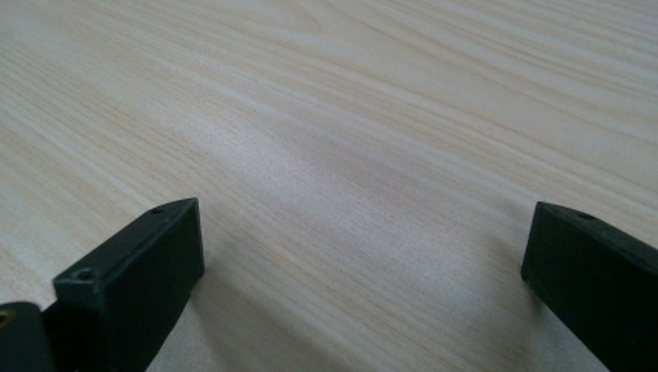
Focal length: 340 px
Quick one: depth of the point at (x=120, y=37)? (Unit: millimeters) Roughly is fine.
Around 144 millimeters
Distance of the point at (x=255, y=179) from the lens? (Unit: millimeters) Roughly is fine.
Around 113 millimeters
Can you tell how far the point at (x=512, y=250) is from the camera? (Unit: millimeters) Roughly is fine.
Around 101 millimeters
